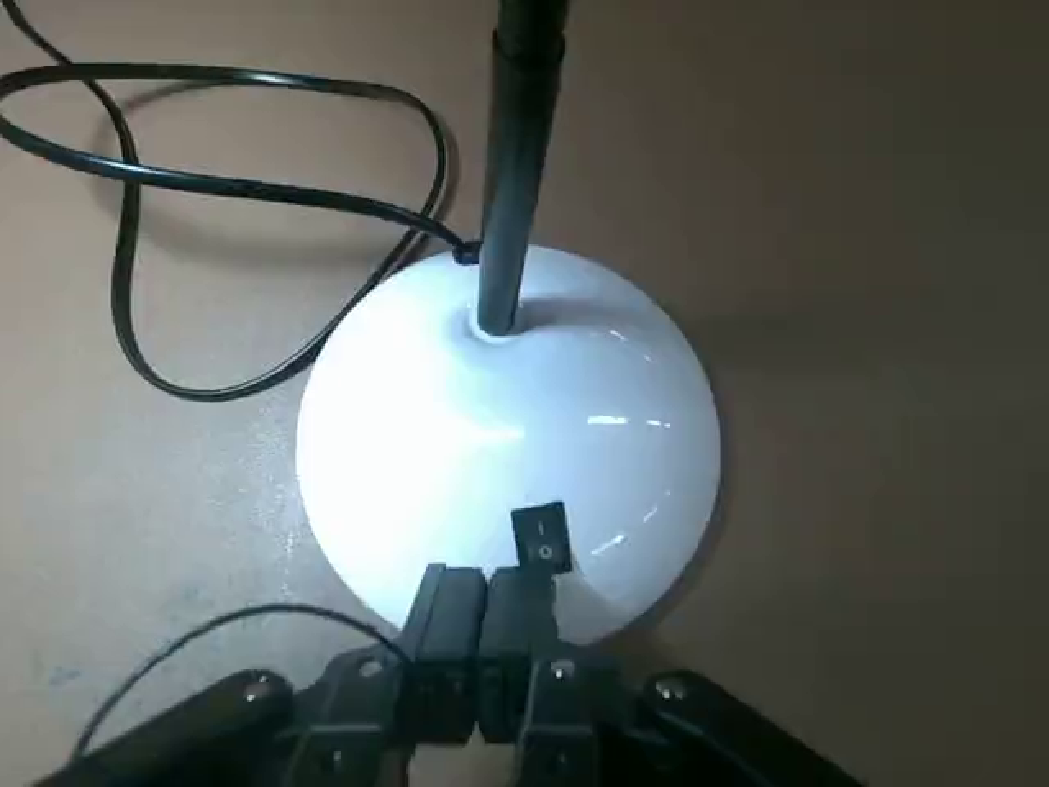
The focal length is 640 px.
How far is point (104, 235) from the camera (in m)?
0.226
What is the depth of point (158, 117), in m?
0.242
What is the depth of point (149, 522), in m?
0.200
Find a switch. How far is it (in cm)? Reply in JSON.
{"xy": [541, 535], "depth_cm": 17.7}
